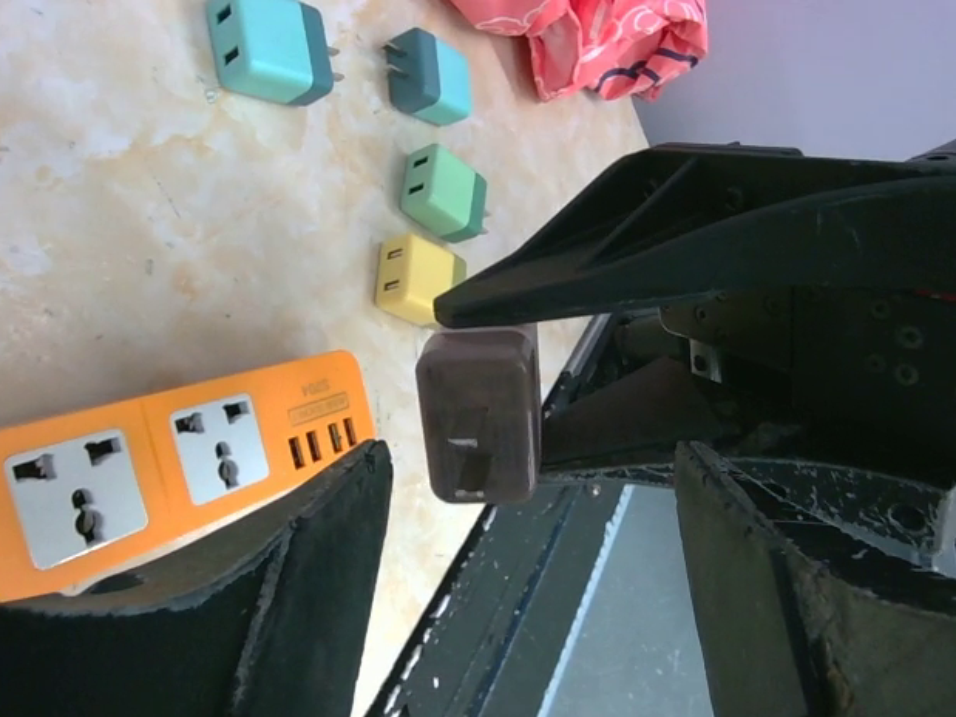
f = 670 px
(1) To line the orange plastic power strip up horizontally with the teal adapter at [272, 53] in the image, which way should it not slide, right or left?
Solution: Left.
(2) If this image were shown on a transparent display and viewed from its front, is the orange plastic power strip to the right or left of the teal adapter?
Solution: Left.
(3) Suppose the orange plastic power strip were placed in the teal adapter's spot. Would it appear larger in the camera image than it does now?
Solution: No.
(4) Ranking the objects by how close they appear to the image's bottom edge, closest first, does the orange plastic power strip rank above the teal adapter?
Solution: Yes.
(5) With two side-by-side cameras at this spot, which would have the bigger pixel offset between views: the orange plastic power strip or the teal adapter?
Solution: The orange plastic power strip.
